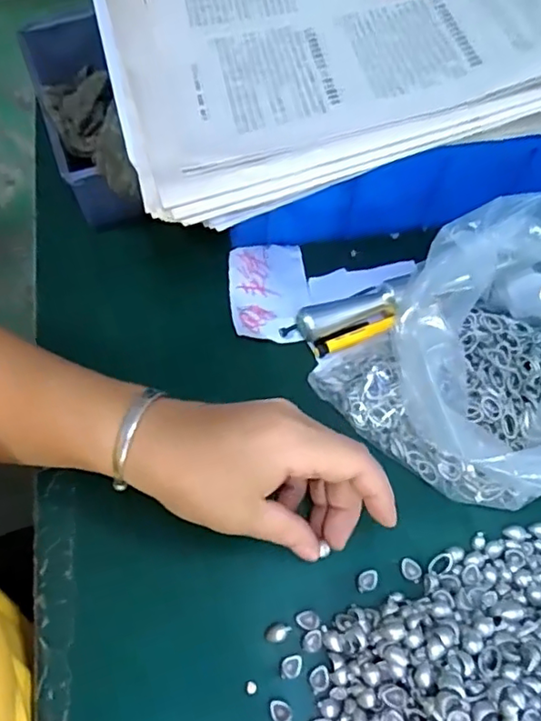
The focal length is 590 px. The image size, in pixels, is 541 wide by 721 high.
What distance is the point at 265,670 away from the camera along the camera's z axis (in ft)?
0.948

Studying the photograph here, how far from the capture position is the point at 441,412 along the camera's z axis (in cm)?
33.5

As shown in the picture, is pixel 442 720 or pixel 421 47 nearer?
pixel 442 720

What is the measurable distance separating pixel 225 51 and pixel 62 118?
0.112 metres

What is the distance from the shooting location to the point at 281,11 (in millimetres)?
377

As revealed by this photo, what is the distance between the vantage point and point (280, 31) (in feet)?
1.212

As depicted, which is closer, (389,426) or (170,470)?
(170,470)

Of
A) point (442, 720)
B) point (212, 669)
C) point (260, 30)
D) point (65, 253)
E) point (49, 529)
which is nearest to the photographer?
point (442, 720)

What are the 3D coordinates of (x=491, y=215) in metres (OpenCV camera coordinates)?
(0.119, -0.075, 0.331)

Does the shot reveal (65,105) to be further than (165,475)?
Yes

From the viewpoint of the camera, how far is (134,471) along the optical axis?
0.894 feet

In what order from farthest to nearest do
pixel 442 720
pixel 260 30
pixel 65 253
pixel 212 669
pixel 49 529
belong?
1. pixel 65 253
2. pixel 260 30
3. pixel 49 529
4. pixel 212 669
5. pixel 442 720

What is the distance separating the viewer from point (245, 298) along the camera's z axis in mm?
397

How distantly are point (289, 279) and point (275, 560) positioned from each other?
0.187 m

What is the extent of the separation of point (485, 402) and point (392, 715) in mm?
177

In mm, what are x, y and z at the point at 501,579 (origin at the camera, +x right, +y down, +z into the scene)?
(126, 121, 307)

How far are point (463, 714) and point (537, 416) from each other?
0.168 m

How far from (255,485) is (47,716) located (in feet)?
0.535

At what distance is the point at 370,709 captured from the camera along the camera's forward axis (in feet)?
0.900

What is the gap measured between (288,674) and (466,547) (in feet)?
0.400

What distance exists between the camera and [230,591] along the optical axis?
305 mm

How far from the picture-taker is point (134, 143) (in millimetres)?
343

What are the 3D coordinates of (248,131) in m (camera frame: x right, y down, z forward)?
(-0.012, -0.118, 0.330)
